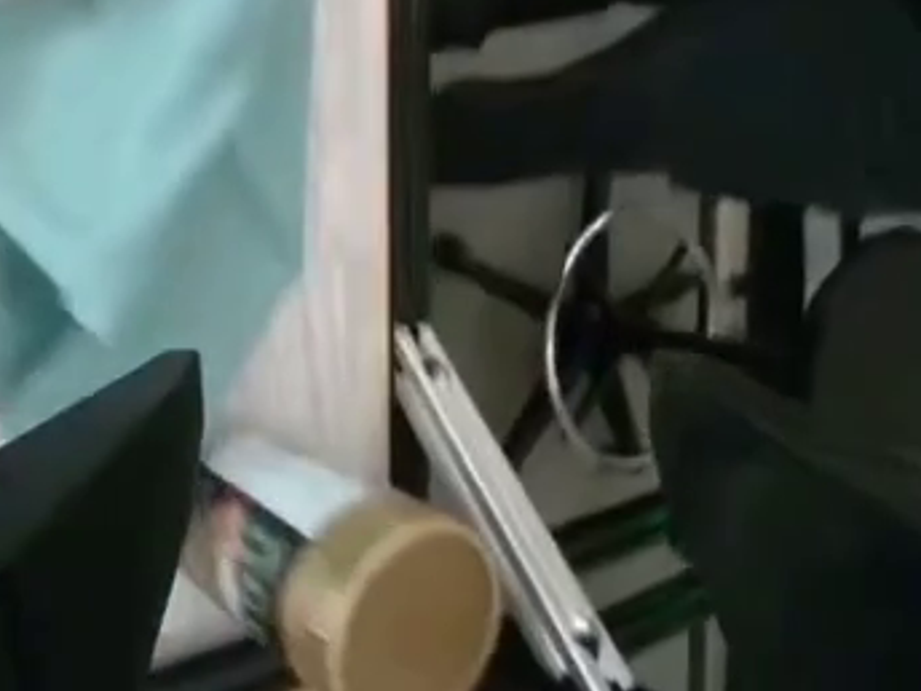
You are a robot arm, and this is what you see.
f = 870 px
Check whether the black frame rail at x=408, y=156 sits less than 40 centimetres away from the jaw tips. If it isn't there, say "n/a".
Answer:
Yes.
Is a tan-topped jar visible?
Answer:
Yes.
